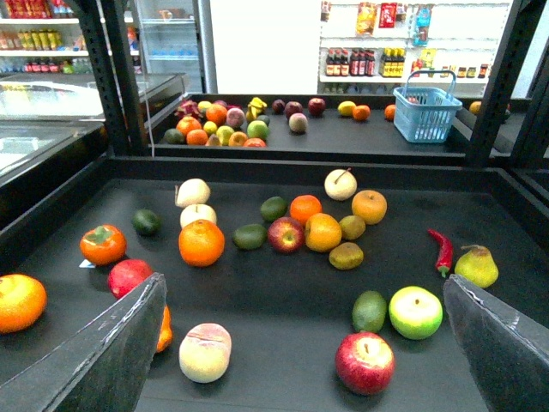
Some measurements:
- sideways alignment to the big red apple at x=364, y=361: Right: 12 centimetres.
- claw alignment to the pale peach at x=204, y=352: Left: 11 centimetres and down: 35 centimetres.
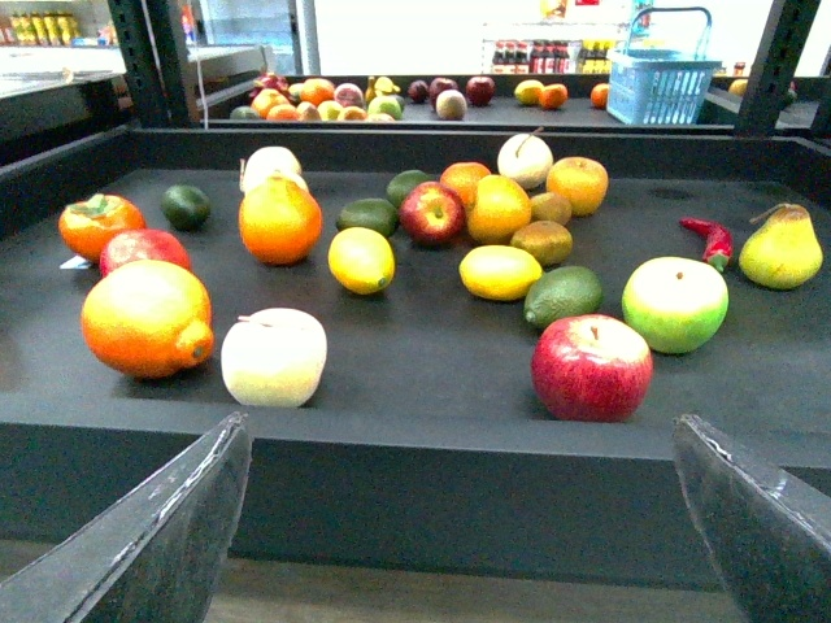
- sideways alignment to the green avocado at x=562, y=295: Right: 13 centimetres.
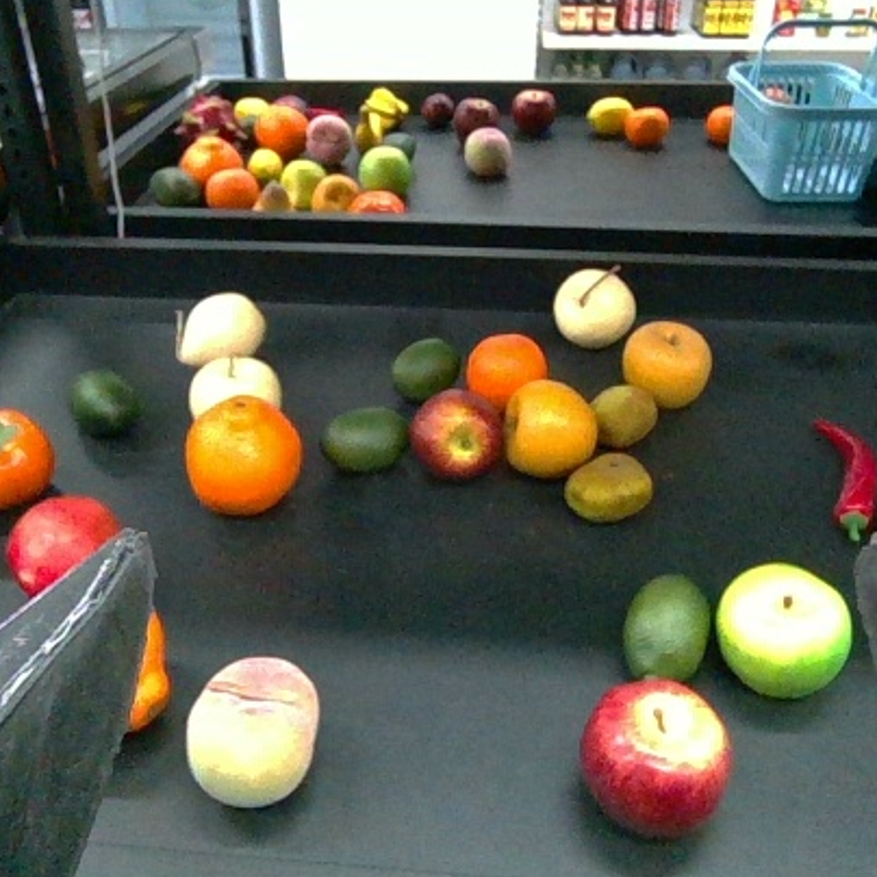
- sideways alignment to the red apple at x=656, y=754: Right: 12 centimetres.
